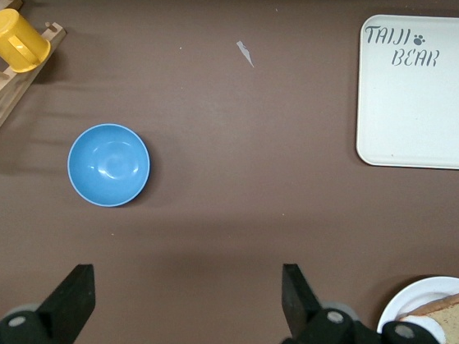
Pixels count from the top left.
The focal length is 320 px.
I need the approach-axis distance from the fingertips to the blue bowl located at [109, 161].
Answer:
39.1 cm along the approach axis.
Which horizontal and vertical shift centers the end effector on the blue bowl located at [109, 161]?
Answer:
Correction is 16.4 cm left and 0.9 cm up.
